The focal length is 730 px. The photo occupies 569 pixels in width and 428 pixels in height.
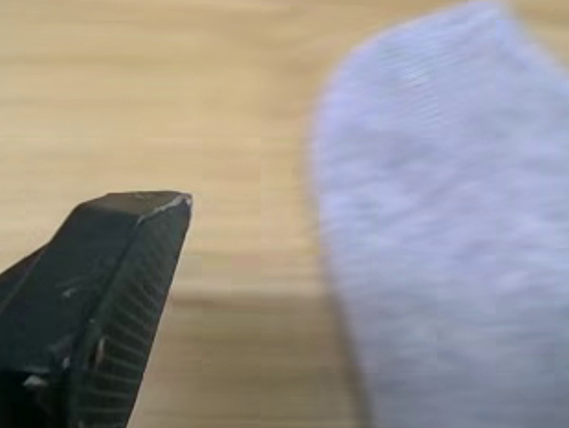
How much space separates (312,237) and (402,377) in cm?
3.4

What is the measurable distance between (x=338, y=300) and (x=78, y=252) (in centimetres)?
7.6

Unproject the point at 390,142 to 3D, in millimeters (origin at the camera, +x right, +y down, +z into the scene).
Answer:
(23, -15, 156)

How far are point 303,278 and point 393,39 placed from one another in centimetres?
6.2

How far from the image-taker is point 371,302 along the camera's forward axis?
0.14 metres

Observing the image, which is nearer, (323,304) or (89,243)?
(89,243)

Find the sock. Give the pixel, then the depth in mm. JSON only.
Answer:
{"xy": [525, 298], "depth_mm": 138}

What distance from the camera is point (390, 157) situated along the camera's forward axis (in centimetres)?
15.5

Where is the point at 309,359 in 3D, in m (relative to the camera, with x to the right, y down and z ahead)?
(0.005, 0.028, 0.141)

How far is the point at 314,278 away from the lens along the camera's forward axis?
0.480 ft

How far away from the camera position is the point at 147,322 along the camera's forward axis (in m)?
0.09

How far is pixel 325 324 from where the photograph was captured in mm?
143

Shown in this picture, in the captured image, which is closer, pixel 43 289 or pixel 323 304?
pixel 43 289

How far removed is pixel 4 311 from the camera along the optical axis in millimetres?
69

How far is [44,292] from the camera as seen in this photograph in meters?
0.07

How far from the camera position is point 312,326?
14.3 cm

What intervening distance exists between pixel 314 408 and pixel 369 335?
0.02 m

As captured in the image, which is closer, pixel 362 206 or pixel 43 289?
pixel 43 289
